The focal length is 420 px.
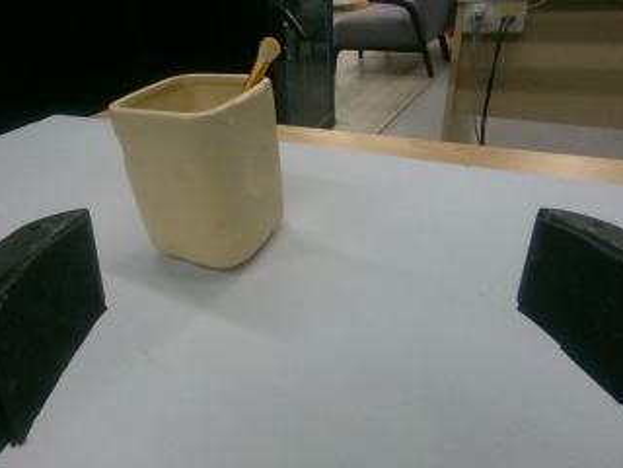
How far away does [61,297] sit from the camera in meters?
0.073

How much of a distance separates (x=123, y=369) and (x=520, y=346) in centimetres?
21.0

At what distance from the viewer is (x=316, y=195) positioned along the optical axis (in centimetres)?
37.4

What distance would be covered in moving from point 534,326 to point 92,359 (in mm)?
244

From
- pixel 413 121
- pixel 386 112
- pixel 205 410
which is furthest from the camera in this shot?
pixel 386 112

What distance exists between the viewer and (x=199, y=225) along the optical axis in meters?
0.263

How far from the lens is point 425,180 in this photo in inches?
15.13

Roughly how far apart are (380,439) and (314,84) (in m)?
2.000

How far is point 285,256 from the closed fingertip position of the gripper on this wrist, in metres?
0.190

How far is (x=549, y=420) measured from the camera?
0.191 m

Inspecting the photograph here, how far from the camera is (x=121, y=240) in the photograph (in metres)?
0.329

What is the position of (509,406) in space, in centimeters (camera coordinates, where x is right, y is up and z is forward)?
(8.9, -7.8, 19.7)

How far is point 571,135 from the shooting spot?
2181 mm

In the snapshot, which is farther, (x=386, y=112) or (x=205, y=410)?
(x=386, y=112)

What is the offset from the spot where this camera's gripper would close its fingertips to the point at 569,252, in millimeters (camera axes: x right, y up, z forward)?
(44, 3, -37)

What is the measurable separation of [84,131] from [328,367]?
50.8cm

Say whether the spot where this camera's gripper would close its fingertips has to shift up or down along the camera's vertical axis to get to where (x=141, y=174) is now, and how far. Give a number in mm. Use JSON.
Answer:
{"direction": "up", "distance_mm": 44}

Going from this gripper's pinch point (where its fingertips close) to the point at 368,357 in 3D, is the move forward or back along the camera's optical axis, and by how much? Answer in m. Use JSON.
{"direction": "forward", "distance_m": 0.112}

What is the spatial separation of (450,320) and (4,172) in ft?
1.610

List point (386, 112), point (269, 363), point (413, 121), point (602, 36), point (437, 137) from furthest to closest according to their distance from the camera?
point (386, 112) > point (413, 121) > point (437, 137) > point (602, 36) > point (269, 363)

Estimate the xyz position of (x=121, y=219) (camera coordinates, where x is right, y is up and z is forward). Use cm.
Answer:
(-16.5, 1.3, 35.7)

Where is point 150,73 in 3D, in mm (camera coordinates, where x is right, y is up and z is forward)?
(-584, 584, 1492)

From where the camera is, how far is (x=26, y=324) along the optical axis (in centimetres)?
6.3

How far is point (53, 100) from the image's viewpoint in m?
1.291

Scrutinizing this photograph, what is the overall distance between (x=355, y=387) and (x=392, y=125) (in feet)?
7.841

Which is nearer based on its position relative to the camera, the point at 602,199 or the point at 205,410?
the point at 205,410
